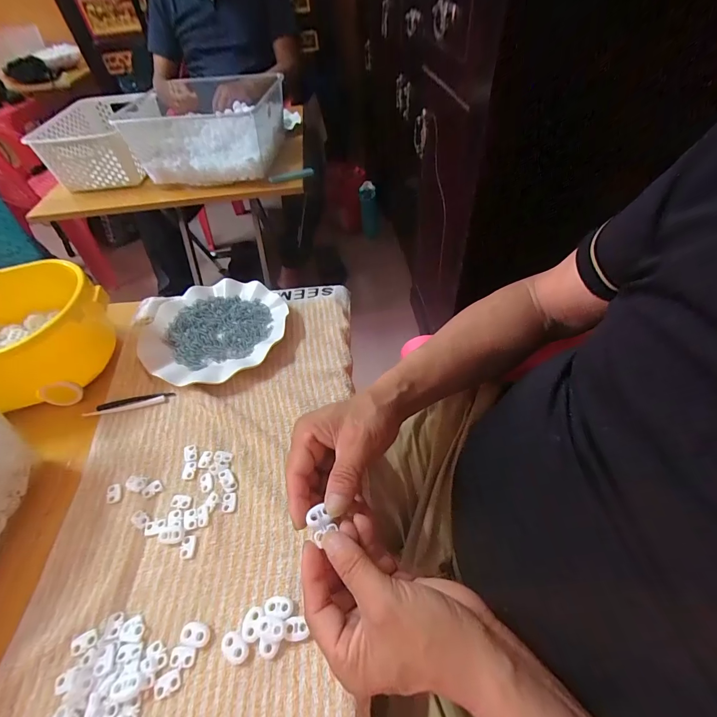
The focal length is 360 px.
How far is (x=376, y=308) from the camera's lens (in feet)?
5.95

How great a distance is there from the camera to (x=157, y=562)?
0.32 meters

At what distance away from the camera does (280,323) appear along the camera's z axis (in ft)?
1.54

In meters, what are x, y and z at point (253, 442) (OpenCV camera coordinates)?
(-0.111, 0.088, 0.380)

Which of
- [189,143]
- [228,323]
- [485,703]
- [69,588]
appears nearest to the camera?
[485,703]

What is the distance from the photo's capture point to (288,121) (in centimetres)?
101.7

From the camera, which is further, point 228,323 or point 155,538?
point 228,323

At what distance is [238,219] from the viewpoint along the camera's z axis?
5.234ft

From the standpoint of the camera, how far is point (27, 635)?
0.29 m

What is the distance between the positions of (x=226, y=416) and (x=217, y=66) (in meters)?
1.38

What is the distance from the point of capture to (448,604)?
8.59 inches

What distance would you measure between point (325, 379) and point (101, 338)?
272 millimetres

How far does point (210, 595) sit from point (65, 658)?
10.9 centimetres

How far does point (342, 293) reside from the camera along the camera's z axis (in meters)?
0.53

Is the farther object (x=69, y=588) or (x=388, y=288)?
(x=388, y=288)

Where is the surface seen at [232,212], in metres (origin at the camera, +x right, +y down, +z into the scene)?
(-0.541, -0.628, 1.545)

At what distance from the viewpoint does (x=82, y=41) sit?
1.33 metres

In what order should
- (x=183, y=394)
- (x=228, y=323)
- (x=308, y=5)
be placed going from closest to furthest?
(x=183, y=394), (x=228, y=323), (x=308, y=5)

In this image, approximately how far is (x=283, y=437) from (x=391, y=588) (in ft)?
0.66

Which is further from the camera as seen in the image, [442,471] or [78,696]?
[442,471]

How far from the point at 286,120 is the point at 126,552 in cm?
109.3

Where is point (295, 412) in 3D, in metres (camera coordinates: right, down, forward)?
(-0.070, 0.060, 0.400)

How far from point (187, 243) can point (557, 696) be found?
129.6 centimetres
